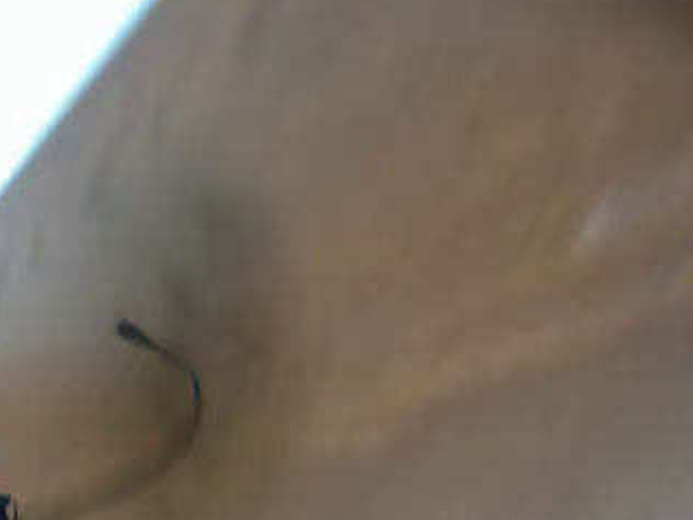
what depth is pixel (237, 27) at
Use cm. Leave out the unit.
44.4
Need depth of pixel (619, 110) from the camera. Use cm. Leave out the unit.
27.0
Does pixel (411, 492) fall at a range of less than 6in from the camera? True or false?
false
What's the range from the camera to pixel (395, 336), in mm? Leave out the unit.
333
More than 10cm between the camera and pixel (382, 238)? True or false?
true
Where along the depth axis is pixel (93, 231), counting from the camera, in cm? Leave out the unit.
54.7
